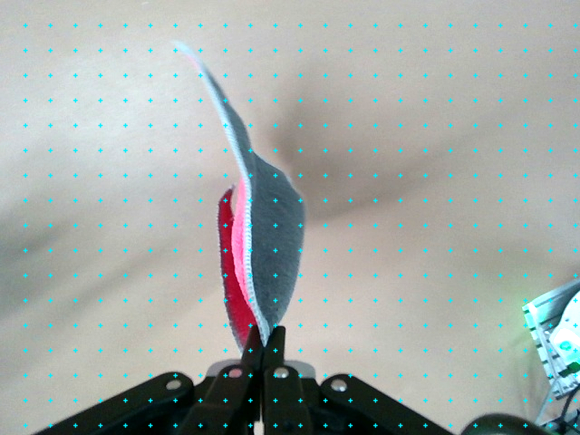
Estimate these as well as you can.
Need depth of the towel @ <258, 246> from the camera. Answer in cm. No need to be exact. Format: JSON {"value_cm": 18}
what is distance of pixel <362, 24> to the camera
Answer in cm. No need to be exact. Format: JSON {"value_cm": 42}
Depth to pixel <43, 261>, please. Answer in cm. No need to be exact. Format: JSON {"value_cm": 47}
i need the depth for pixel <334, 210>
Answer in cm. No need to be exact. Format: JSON {"value_cm": 48}
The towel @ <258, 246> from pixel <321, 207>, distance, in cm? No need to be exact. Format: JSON {"value_cm": 31}
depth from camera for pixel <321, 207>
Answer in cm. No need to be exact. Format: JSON {"value_cm": 48}
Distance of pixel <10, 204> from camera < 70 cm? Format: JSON {"value": true}
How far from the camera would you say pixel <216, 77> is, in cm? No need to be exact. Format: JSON {"value_cm": 42}
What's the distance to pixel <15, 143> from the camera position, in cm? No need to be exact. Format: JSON {"value_cm": 42}
